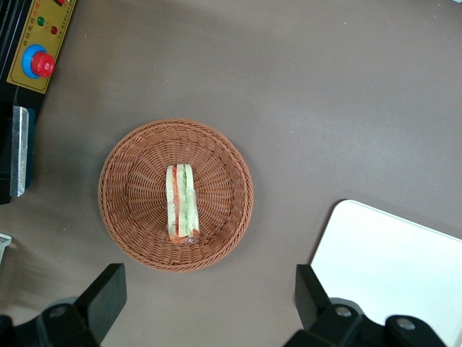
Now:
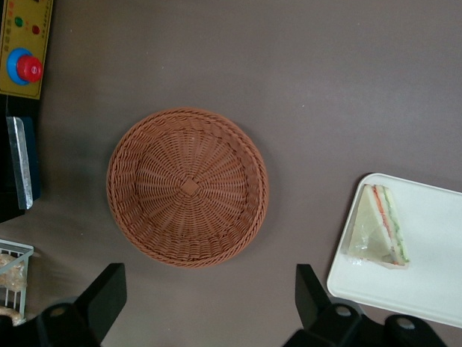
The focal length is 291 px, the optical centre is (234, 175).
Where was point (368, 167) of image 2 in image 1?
[343, 193]
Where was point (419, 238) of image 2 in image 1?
[383, 263]
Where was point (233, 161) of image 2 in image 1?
[222, 175]
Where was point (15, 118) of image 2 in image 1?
[21, 108]
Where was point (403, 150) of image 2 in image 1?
[375, 182]
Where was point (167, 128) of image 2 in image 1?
[164, 136]
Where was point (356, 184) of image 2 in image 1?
[332, 208]
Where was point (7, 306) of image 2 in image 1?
out of view
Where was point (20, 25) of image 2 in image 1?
[41, 24]
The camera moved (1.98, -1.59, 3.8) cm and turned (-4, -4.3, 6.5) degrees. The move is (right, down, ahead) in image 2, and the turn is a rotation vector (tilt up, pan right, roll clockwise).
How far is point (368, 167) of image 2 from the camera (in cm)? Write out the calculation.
In image 1: (343, 193)
Lens distortion: small
Corrected for the turn = (343, 193) rotated by (4, 4.3, -6.5) degrees = (369, 159)
Shift in y = 159 - 167 = -8 px, too small to triangulate
Estimated depth ≈ 54.0 cm
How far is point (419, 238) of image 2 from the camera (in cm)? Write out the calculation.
In image 1: (383, 263)
Lens distortion: small
Corrected for the turn = (383, 263) rotated by (4, 4.3, -6.5) degrees = (417, 226)
Shift in y = 226 - 238 = -12 px
Pixels from centre = 226 - 175 = 51 px
Depth = (focal length × move down - pixels from centre × move ahead) / shift = (291 × (-1.59) - 51 × 3.8) / (-12) = (-462.69 - 193.8) / (-12) = -656.49 / (-12) = 54.7 cm
